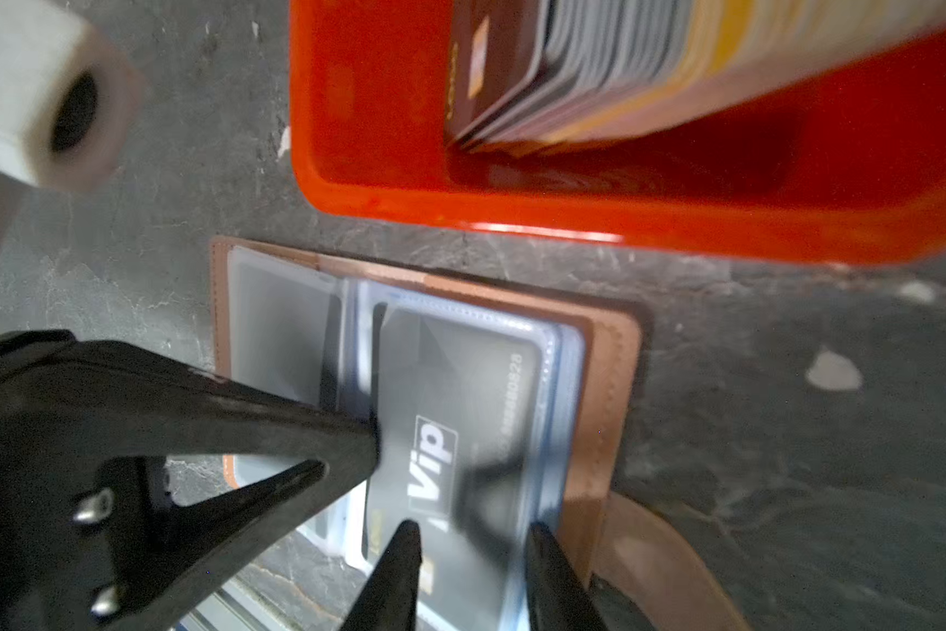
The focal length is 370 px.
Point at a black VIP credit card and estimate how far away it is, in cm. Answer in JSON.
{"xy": [457, 377], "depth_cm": 10.0}
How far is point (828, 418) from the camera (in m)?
0.070
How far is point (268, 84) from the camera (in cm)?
13.0
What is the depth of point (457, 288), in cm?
10.2
